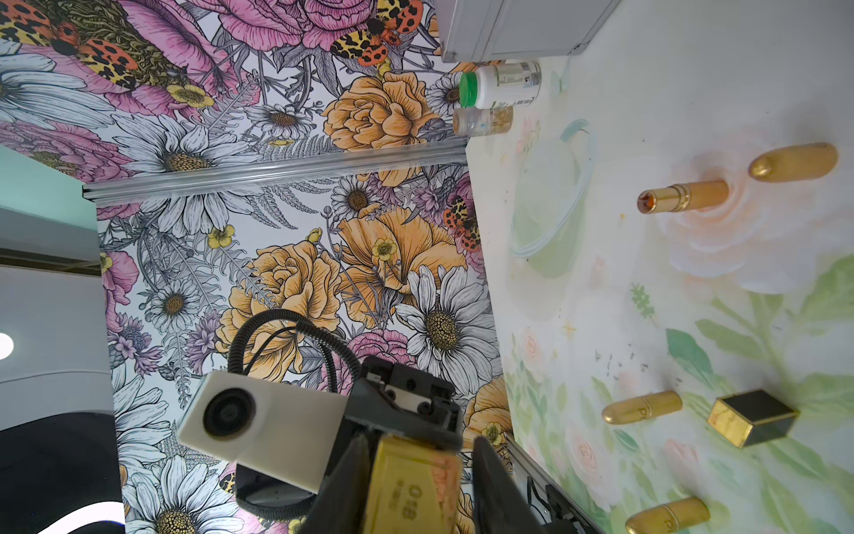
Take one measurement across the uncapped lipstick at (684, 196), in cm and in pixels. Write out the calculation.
Real span: about 6.8 cm
Edge pixels: (636, 202), (729, 192)
Span in the image = sqrt((729 - 636)^2 + (202 - 192)^2) = 94 px
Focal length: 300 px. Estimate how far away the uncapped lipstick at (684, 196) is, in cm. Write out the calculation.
Distance from the camera = focal length * real span / span in the image = 300 * 6.8 / 94 = 21.7 cm
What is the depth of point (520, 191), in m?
0.52
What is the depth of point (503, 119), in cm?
51.8
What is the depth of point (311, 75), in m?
0.53
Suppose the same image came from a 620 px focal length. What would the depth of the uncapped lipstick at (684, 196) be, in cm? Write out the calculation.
Distance from the camera = focal length * real span / span in the image = 620 * 6.8 / 94 = 44.9 cm
